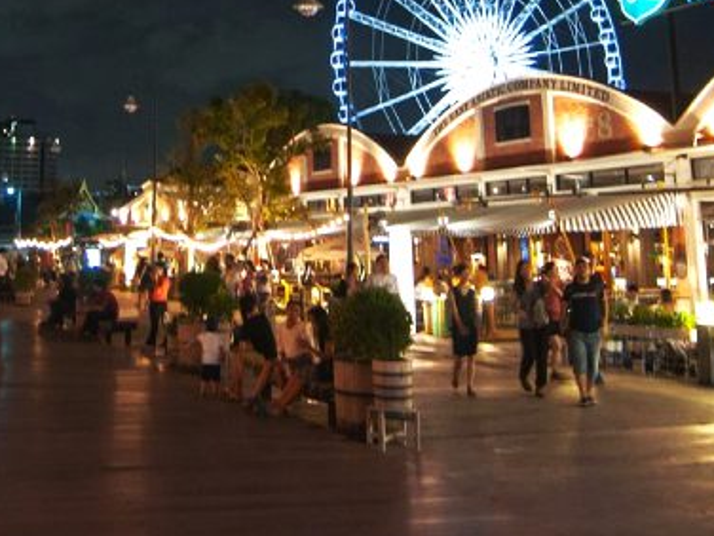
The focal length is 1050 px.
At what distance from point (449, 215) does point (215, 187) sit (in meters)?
11.3

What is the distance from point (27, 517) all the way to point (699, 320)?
11187 millimetres

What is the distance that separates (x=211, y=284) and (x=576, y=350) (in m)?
6.30

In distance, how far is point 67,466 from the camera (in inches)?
386

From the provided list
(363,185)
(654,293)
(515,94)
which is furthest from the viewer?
(363,185)

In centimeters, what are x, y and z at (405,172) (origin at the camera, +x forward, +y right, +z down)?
(3528, 165, -329)

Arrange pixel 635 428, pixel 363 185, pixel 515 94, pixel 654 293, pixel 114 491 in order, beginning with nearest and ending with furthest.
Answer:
1. pixel 114 491
2. pixel 635 428
3. pixel 654 293
4. pixel 515 94
5. pixel 363 185

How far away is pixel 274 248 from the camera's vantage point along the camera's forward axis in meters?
40.6

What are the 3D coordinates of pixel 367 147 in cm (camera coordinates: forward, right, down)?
(3836, 40, -449)

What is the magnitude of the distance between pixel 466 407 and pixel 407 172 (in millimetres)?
21864

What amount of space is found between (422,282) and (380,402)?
54.6 feet

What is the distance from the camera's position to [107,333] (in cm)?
2394

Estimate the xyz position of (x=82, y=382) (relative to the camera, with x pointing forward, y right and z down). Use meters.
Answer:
(16.18, -4.11, 1.67)

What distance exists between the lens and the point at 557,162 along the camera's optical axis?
29.5 meters

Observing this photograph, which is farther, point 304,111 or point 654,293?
point 304,111

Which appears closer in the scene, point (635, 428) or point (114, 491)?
point (114, 491)

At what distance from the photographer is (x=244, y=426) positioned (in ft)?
40.5

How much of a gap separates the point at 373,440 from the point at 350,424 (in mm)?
620

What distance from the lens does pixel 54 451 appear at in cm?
1053

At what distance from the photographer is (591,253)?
28455 millimetres

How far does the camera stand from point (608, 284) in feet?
75.8

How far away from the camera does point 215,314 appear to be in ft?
51.8
